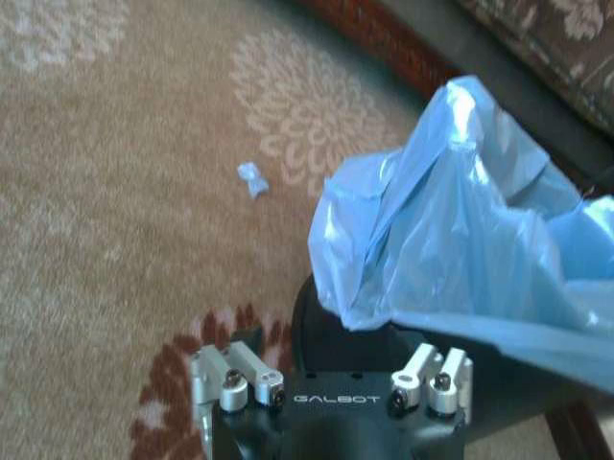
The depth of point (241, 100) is 54.9 cm.
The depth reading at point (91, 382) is 26.8 cm.
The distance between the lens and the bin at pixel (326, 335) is 34.7 cm.
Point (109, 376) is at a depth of 27.7 cm.
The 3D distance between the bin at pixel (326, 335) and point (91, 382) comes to 22.2 cm.
